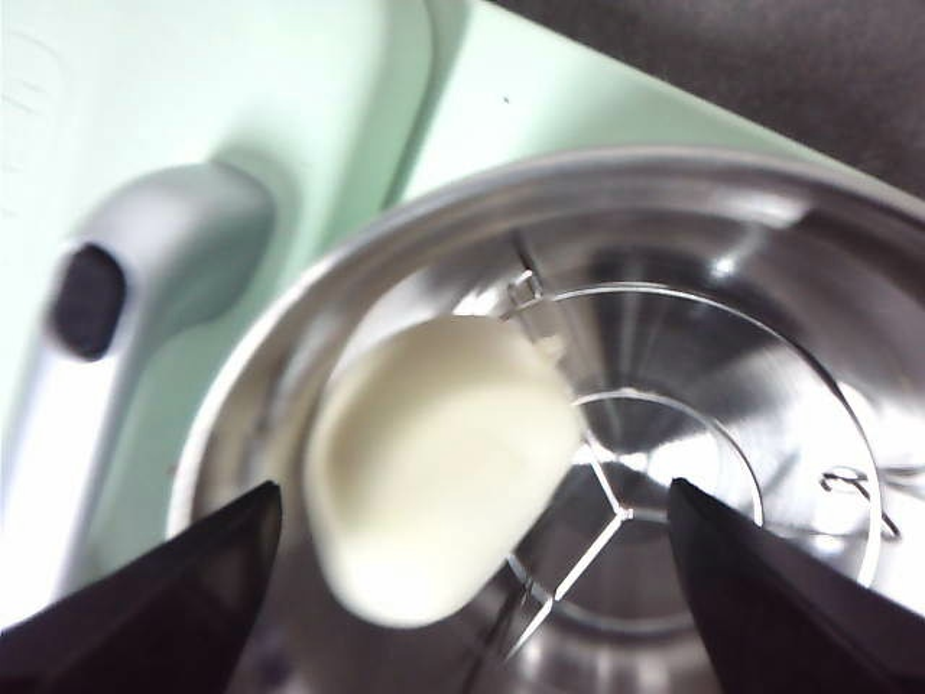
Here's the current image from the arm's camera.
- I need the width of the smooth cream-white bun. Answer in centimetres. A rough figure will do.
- 7 cm.
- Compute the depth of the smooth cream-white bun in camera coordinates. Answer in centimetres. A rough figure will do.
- 12 cm.
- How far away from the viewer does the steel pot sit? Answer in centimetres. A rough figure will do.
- 12 cm.
